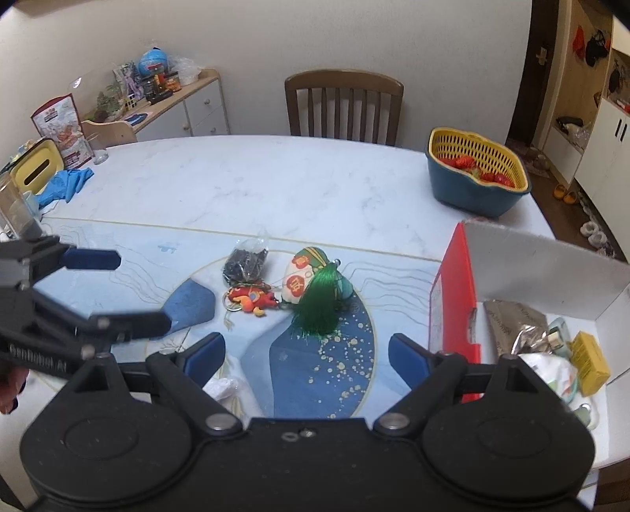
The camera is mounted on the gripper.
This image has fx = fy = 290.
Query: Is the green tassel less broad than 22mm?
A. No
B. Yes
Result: A. No
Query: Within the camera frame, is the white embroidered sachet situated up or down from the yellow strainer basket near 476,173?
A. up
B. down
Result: B. down
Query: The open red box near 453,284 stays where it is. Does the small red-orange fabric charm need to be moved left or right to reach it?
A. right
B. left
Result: A. right
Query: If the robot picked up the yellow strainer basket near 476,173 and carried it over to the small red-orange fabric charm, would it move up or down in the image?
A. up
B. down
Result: B. down
